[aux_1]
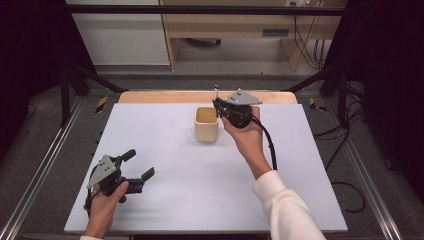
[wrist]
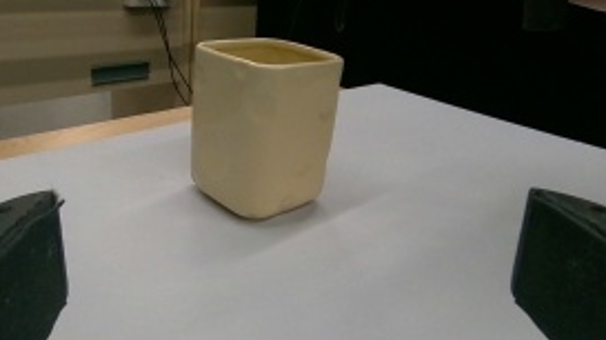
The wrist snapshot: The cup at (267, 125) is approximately 10 cm in width.
